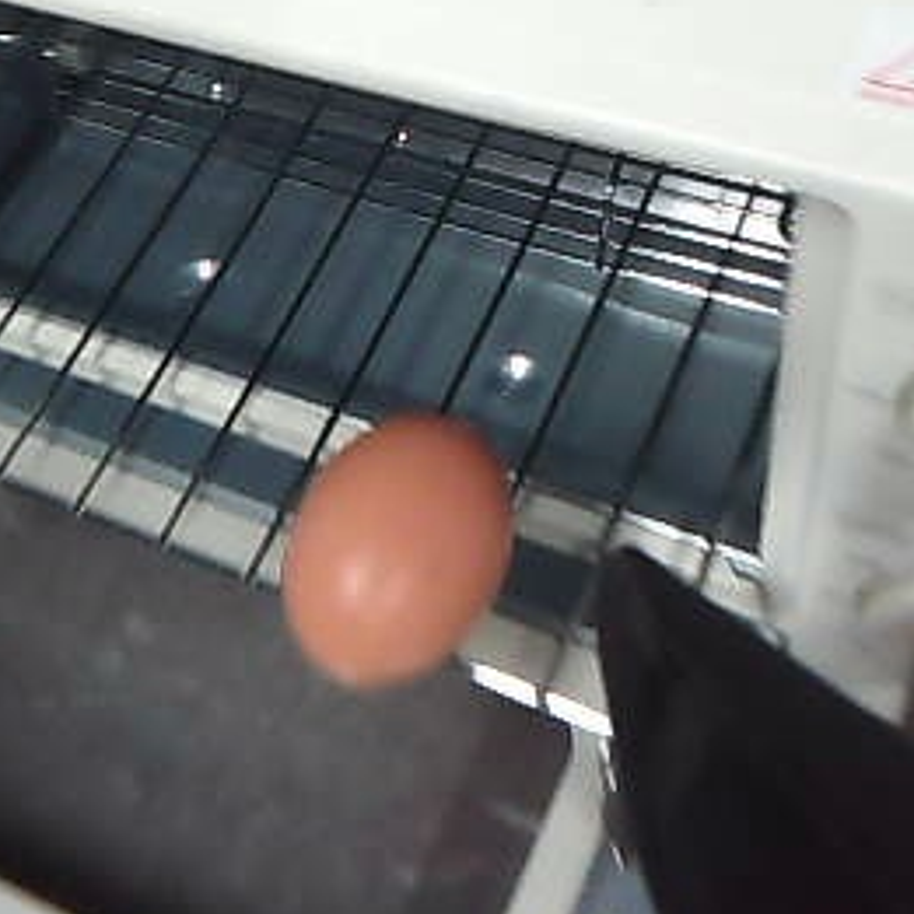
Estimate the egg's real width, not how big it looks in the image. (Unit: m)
0.058 metres.
